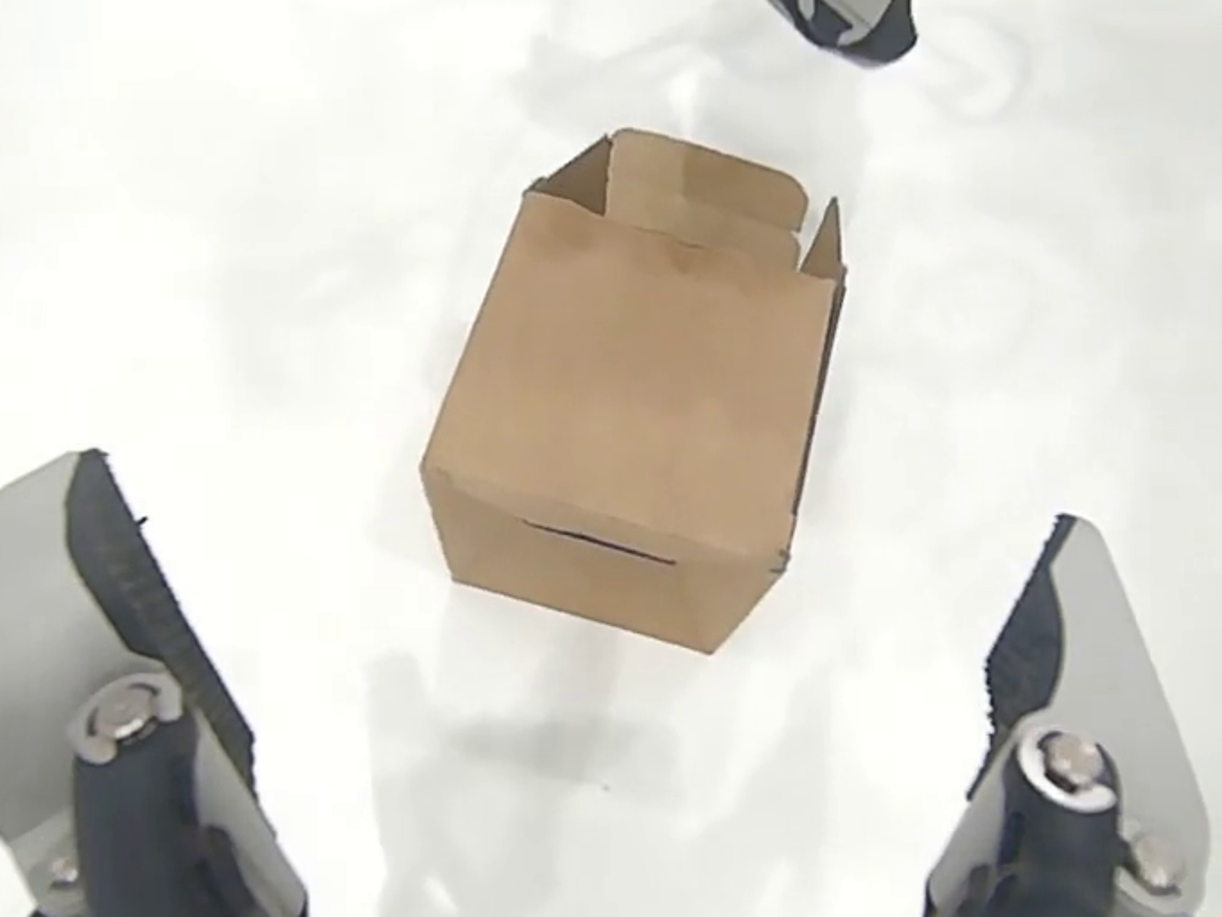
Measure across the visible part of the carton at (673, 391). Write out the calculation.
True span: about 8.0 cm
Opposite edges: (470, 333), (813, 432)
Span in the image = sqrt((813 - 470)^2 + (432 - 333)^2) = 357 px
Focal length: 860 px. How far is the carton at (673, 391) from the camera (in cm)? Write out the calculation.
Depth = focal length * true span / span in the image = 860 * 8.0 / 357 = 19.3 cm
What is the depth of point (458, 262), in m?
0.298
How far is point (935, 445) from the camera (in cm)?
28.9
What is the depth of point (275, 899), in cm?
8.0
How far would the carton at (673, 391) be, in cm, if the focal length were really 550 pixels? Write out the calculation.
Depth = focal length * true span / span in the image = 550 * 8.0 / 357 = 12.3 cm
